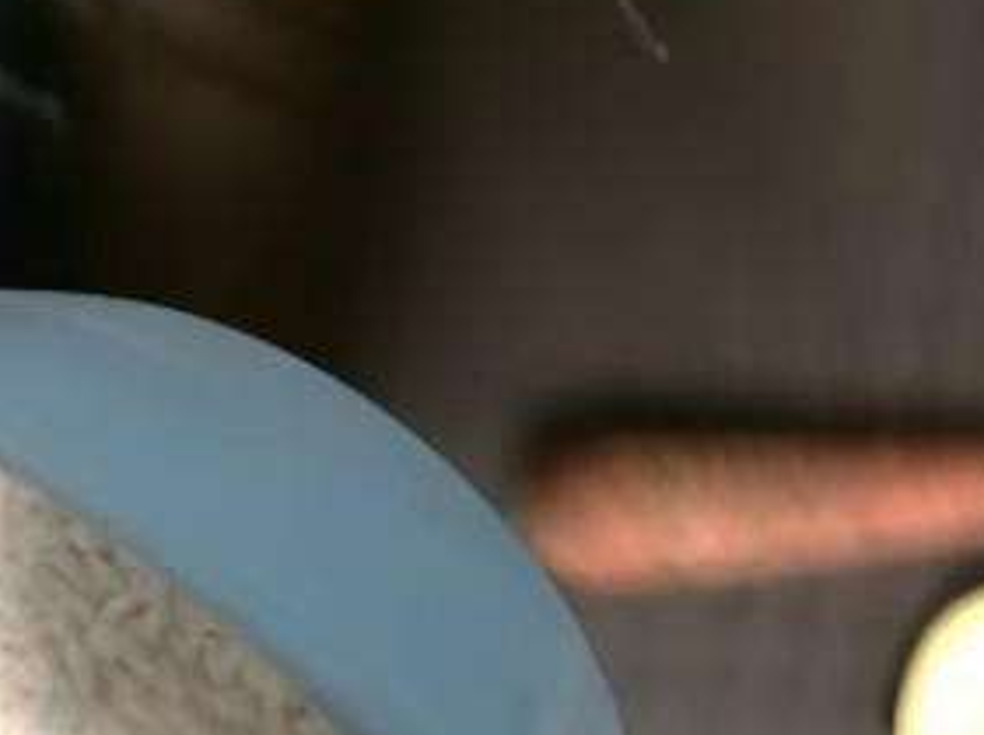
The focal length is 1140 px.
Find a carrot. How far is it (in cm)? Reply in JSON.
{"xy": [656, 509], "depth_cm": 22.3}
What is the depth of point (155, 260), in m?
0.212
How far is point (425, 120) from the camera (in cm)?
22.1
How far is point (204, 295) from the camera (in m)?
0.215
